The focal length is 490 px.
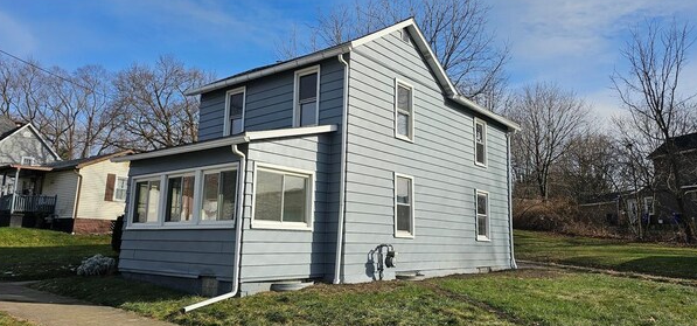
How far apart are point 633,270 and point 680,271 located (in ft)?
4.27

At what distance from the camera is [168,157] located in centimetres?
1057

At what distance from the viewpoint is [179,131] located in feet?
126

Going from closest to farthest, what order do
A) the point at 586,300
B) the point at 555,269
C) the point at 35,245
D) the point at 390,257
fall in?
the point at 586,300, the point at 390,257, the point at 555,269, the point at 35,245

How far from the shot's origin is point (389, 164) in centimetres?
1161

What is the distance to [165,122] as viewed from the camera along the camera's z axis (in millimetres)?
38116

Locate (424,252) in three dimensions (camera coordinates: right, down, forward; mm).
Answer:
(1916, 2265, 12351)

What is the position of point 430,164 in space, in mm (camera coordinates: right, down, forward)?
(2169, 29, 12963)

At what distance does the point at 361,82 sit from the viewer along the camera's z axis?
1107 centimetres

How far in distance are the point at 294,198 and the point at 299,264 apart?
1.32 metres

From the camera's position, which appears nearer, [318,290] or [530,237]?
[318,290]

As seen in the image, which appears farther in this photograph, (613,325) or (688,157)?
(688,157)

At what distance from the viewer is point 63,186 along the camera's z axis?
27.0 meters

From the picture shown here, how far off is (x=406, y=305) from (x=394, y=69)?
6.41 metres

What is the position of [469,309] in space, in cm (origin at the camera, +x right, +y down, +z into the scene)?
(189, 227, 762)

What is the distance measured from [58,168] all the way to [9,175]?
526 cm

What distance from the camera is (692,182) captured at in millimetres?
32071

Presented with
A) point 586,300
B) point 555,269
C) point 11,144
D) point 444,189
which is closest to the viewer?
point 586,300

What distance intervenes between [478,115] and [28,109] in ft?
140

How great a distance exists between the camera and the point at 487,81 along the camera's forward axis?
26.6 m

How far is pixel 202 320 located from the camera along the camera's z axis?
23.9ft

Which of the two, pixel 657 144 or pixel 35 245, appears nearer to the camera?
pixel 35 245

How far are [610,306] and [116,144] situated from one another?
4087 centimetres
